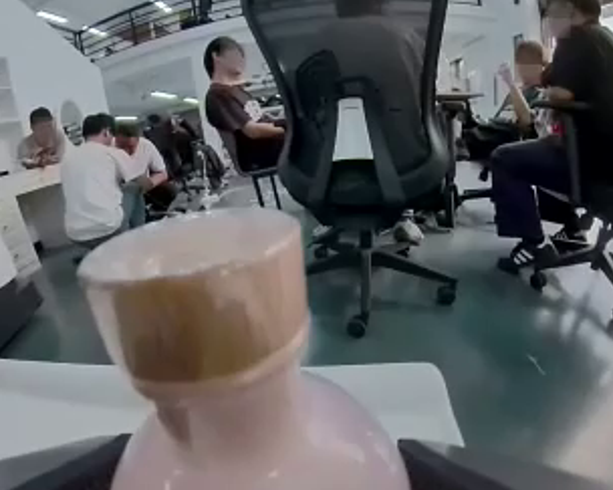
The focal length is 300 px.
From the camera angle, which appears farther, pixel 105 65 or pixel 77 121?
pixel 105 65

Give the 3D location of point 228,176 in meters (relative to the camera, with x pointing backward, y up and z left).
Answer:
(-4.624, 1.086, 1.180)

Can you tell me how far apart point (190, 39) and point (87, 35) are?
7.142 ft

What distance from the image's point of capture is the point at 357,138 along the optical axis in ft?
2.477

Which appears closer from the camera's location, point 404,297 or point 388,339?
point 388,339

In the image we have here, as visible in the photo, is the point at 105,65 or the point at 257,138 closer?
the point at 257,138

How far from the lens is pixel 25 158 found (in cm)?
186.7

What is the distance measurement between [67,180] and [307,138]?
1383 millimetres

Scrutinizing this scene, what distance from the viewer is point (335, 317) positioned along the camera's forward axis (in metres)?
1.029

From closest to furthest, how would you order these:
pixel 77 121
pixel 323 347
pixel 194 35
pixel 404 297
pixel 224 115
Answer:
pixel 323 347
pixel 404 297
pixel 224 115
pixel 77 121
pixel 194 35

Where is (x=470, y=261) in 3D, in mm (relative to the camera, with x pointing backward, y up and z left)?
(-1374, -59, -769)

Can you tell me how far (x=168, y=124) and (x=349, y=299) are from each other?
133.59 inches

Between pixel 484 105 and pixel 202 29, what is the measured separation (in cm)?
499.9

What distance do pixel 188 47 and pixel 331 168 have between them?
214.46 inches

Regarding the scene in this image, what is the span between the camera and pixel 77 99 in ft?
9.503

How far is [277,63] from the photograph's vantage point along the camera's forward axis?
0.798 metres

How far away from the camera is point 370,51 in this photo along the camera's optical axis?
2.346ft

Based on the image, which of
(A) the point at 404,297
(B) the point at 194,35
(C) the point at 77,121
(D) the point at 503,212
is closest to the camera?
(A) the point at 404,297

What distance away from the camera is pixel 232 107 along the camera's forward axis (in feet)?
4.939

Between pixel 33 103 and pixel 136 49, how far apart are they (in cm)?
332.2

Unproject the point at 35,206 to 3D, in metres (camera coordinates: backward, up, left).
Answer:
(-2.112, 0.437, 2.394)

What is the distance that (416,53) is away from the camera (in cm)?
69.0

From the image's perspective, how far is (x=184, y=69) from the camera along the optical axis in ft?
16.473
